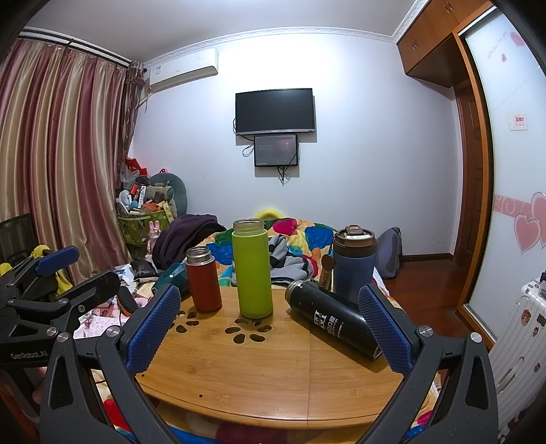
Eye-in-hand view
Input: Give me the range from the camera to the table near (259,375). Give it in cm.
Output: About 23.3cm from the camera.
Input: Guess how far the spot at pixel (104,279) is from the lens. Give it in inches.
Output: About 4.1in.
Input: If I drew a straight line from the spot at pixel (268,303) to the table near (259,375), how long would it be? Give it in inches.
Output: approx 5.9in
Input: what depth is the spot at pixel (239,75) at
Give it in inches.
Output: I'd say 68.4in.
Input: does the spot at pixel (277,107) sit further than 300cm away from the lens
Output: Nope
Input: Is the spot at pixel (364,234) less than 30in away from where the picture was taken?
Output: Yep
